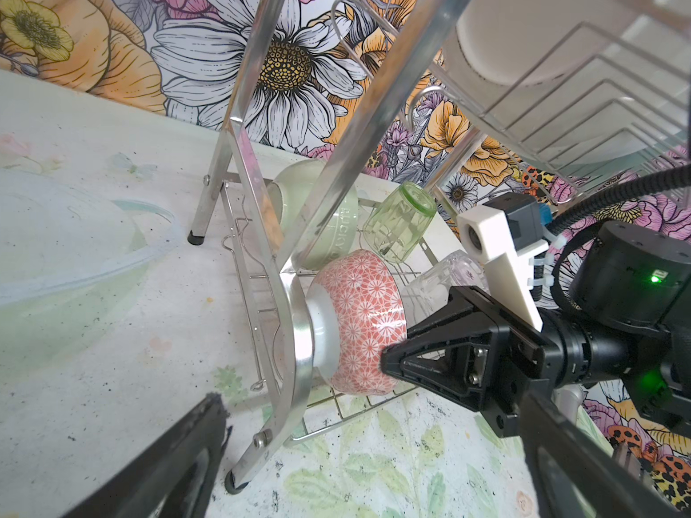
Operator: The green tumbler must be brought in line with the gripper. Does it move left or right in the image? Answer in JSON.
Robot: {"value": "left"}
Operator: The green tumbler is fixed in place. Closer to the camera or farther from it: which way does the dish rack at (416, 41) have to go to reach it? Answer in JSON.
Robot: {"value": "farther"}
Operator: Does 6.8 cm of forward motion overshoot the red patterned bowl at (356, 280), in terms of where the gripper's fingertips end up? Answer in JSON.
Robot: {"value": false}
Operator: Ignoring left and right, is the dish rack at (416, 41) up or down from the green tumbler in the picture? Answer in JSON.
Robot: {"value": "up"}
